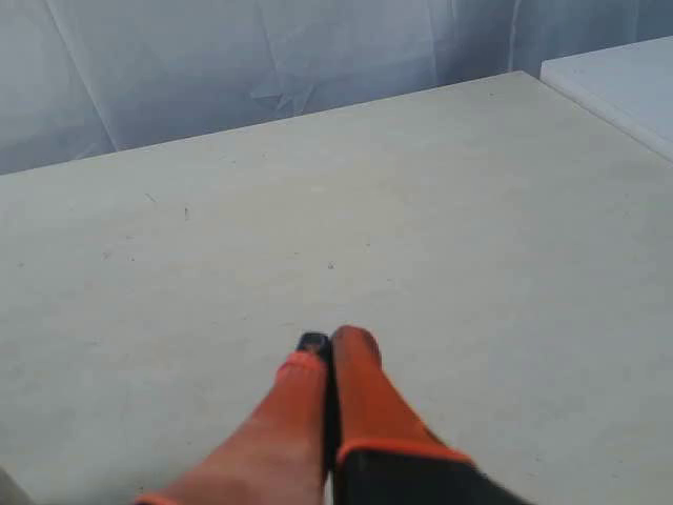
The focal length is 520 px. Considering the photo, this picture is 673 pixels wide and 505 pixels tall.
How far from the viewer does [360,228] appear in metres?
0.453

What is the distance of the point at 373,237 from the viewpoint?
17.36 inches

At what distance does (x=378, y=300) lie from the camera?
379 millimetres

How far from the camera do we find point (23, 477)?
11.85 inches

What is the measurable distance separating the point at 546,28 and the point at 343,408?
81.9 centimetres

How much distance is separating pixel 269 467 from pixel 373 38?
2.372 feet

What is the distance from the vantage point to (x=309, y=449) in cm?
7.0

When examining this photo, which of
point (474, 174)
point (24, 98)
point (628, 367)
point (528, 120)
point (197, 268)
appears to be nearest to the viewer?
point (628, 367)

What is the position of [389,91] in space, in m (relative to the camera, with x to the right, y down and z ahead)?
(0.081, -0.208, 0.771)

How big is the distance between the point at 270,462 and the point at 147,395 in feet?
0.993

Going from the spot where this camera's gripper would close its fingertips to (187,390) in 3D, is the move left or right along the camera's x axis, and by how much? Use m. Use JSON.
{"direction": "left", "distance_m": 0.094}

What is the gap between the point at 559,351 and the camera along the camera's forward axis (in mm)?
322

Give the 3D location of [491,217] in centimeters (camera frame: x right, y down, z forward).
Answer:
(13.3, -1.2, 44.1)

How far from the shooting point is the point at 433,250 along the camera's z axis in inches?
16.34

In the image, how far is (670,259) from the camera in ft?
1.226

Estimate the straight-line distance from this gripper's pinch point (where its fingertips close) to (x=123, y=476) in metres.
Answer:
0.234

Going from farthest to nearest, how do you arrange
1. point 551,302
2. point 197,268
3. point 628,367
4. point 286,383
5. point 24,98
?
point 24,98, point 197,268, point 551,302, point 628,367, point 286,383

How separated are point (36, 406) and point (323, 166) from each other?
1.094ft

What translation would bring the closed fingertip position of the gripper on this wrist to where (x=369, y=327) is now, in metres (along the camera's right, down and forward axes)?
(0.025, 0.035, 0.238)

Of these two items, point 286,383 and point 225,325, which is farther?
point 225,325

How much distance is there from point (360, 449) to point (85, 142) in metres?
0.773

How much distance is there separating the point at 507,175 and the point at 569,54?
1.407 feet

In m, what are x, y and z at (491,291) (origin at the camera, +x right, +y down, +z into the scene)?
(0.112, 0.043, 0.371)

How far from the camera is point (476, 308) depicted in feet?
1.179

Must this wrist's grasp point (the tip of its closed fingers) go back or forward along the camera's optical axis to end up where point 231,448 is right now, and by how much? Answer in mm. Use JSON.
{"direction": "back", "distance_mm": 50}

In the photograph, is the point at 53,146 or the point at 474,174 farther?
the point at 53,146

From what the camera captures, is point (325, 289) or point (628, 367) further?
point (325, 289)
